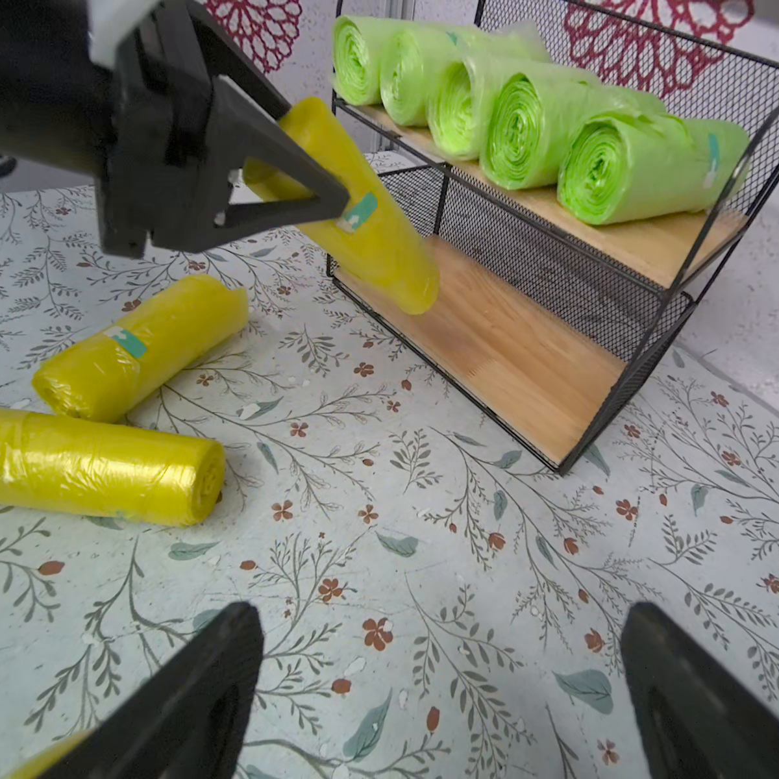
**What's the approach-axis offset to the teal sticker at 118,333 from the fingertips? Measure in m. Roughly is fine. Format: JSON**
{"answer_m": 0.21}

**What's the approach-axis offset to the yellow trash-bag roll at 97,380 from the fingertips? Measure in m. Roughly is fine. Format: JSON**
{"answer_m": 0.18}

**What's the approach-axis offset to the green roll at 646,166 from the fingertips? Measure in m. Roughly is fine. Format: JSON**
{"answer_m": 0.19}

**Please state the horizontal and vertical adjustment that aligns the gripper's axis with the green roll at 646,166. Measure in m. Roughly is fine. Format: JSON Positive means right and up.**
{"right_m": 0.11, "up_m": 0.08}

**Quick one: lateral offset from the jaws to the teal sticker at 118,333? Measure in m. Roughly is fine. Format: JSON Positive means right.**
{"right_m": -0.22}

